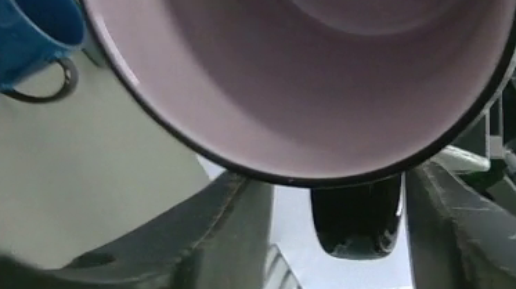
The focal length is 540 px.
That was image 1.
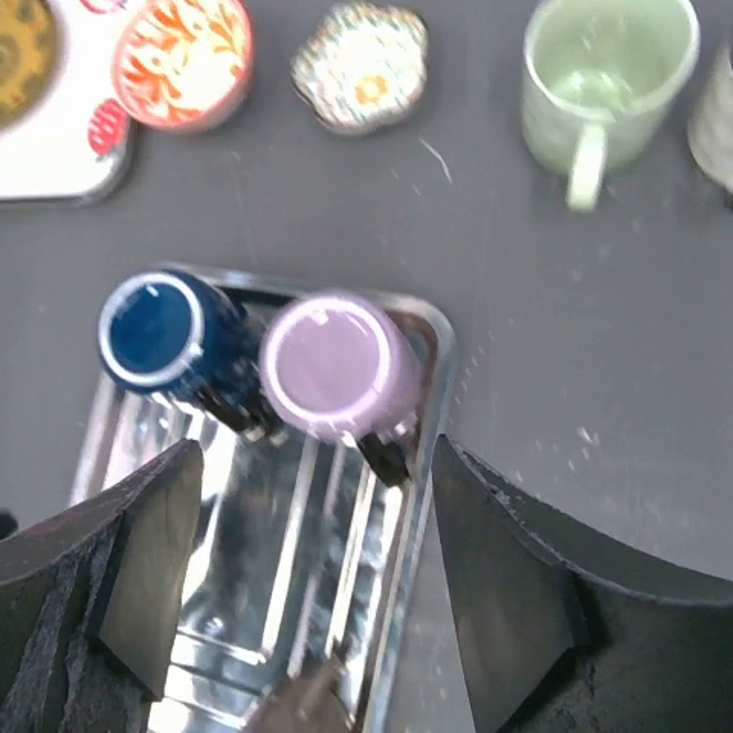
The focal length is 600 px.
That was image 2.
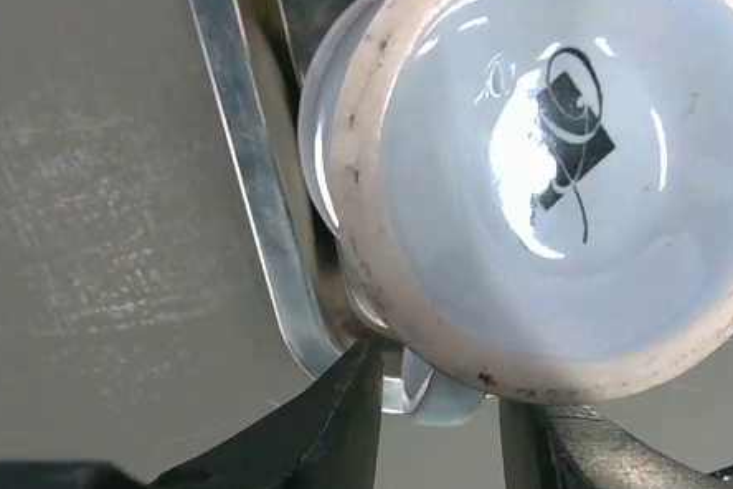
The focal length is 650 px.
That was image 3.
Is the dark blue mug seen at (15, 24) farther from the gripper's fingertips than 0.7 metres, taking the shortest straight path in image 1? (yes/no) No.
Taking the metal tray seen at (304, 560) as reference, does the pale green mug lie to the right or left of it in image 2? Right.
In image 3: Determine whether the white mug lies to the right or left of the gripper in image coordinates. Right.
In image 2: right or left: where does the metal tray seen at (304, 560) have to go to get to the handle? Right.
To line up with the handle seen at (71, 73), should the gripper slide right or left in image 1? Left.
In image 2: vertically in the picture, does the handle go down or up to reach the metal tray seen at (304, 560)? Down.
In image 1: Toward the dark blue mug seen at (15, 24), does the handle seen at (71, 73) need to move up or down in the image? Up.
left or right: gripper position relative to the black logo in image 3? Left.
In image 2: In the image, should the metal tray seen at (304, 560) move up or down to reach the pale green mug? Up.
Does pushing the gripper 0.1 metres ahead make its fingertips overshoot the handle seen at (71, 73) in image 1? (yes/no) No.
